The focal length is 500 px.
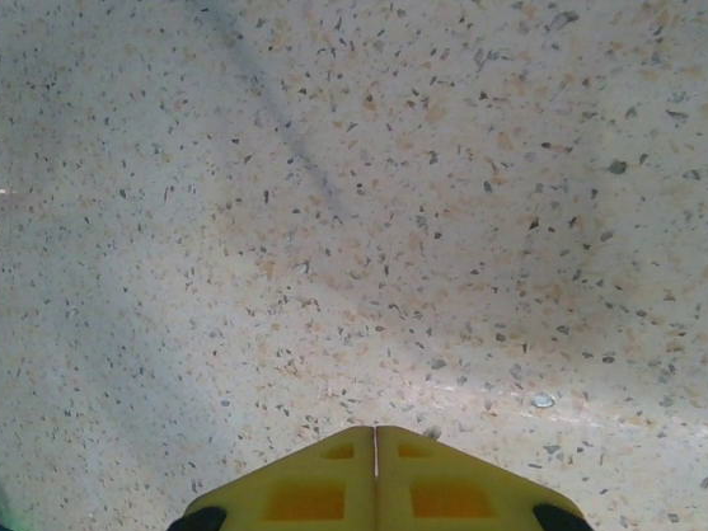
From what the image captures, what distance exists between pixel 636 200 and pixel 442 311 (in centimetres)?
5.7

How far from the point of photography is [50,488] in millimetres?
269

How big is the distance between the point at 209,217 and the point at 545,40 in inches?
4.80

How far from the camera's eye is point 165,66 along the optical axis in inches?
7.03

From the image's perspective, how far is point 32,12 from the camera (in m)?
0.211

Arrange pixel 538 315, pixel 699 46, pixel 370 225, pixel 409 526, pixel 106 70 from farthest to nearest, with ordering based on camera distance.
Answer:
pixel 106 70 → pixel 370 225 → pixel 538 315 → pixel 699 46 → pixel 409 526

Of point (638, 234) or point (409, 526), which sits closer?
point (409, 526)

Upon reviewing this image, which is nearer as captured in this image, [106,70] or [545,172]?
[545,172]

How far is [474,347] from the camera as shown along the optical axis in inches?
5.43

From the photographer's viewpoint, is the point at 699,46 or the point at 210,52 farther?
the point at 210,52

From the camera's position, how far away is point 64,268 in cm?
23.0

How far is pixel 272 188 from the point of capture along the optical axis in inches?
6.45

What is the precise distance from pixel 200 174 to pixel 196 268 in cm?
3.5

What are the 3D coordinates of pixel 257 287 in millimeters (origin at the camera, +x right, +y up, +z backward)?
(-33, -8, -174)

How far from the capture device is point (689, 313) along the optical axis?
0.363 feet

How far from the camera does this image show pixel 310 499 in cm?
7.3

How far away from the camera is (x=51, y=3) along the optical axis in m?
0.204

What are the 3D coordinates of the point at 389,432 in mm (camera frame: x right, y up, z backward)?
(6, -29, -86)

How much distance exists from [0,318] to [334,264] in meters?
0.213

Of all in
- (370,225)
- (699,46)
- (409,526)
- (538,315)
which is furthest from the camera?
(370,225)

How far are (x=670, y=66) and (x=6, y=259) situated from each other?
28.8 centimetres

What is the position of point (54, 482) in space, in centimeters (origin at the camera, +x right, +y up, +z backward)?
(-16.0, -11.6, -26.7)

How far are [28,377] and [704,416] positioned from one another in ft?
0.963
